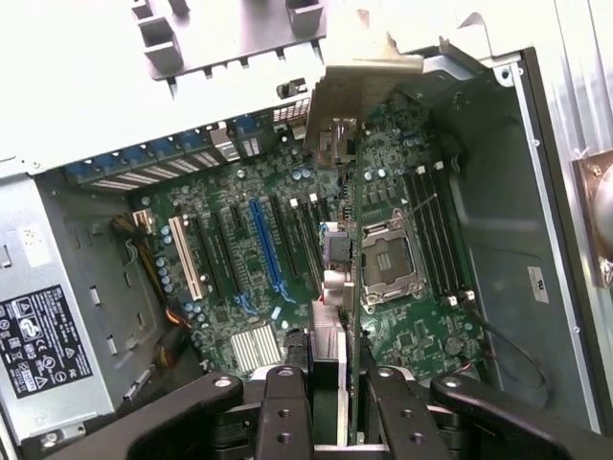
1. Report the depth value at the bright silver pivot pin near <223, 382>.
10.1 cm
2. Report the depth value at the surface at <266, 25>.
39.5 cm
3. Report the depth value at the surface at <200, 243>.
38.5 cm
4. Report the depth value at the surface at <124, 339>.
29.4 cm
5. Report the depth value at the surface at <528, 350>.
34.5 cm
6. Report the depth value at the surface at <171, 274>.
38.5 cm
